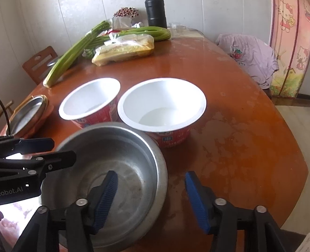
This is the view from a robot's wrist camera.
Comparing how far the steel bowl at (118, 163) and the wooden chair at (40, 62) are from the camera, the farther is the wooden chair.
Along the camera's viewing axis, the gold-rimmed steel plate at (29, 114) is 0.268 metres out.
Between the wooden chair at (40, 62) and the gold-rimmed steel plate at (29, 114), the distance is 1.088 metres.
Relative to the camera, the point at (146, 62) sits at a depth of 0.409 metres.
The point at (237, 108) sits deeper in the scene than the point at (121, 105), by 0.051 metres.
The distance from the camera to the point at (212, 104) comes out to 0.241 metres.
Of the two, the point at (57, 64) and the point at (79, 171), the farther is the point at (57, 64).
